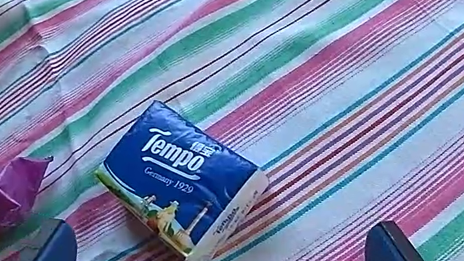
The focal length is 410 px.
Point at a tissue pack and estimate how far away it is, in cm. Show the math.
Pixel: (190, 189)
Endpoints: (145, 224), (213, 138)
Size in the image = √((213 - 145)² + (224 - 138)²) = 110 px
Real size ≈ 5.1 cm
Distance = focal length × real size / size in the image = 410 × 5.1 / 110 = 19.0 cm
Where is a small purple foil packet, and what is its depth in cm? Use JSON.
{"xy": [2, 198], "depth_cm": 20.4}
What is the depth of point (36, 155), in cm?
26.1
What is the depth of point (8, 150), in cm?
27.5
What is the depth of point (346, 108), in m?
0.205
